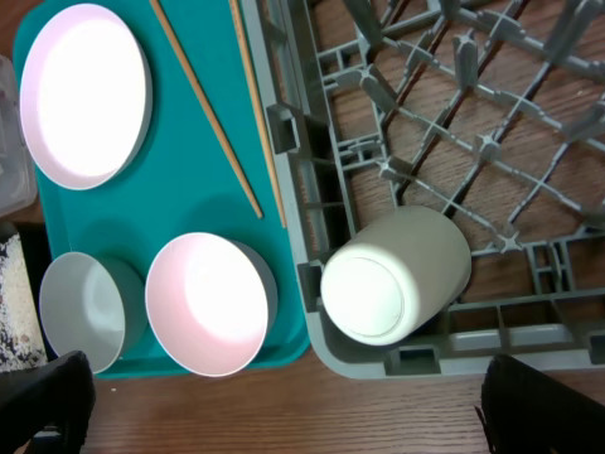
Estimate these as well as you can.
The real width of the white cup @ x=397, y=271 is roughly 6 cm.
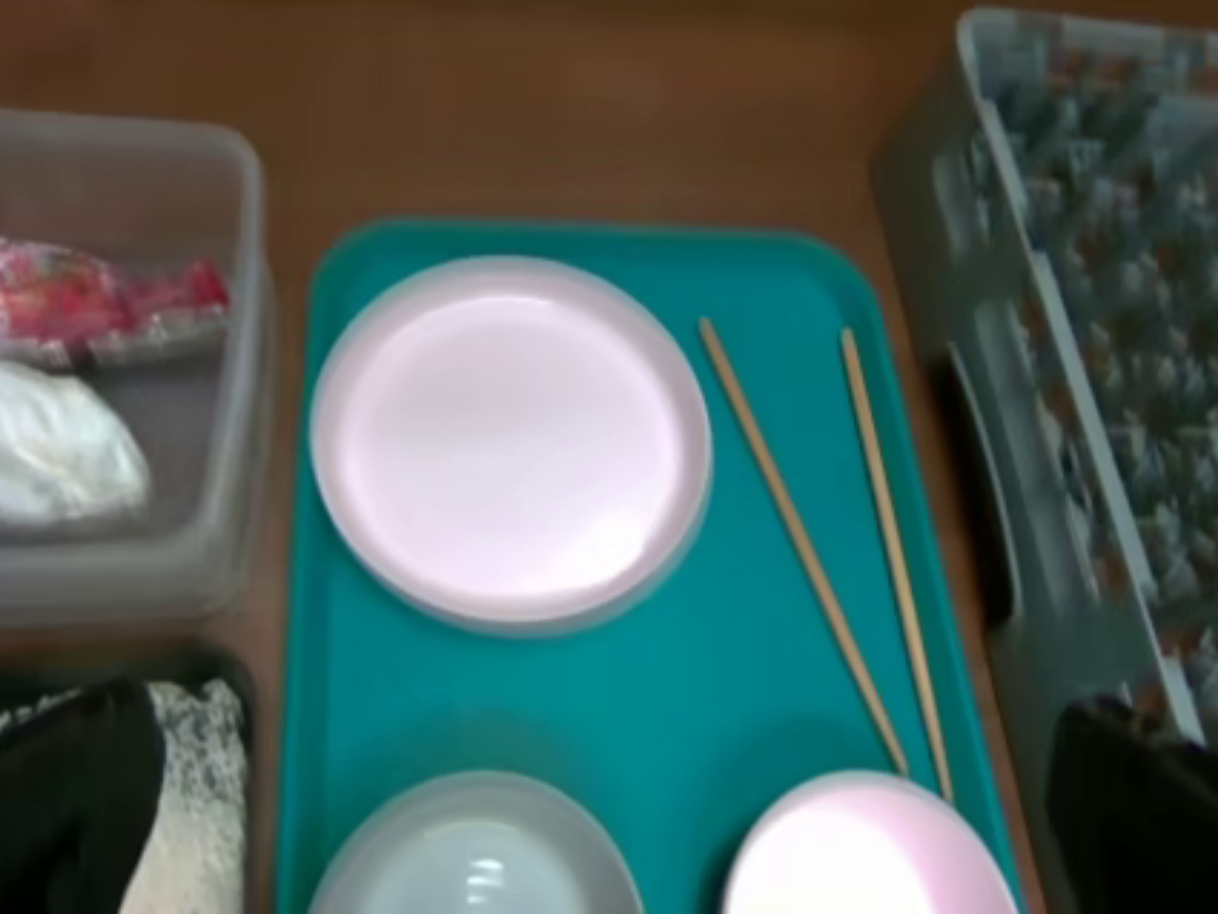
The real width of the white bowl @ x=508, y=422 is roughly 18 cm.
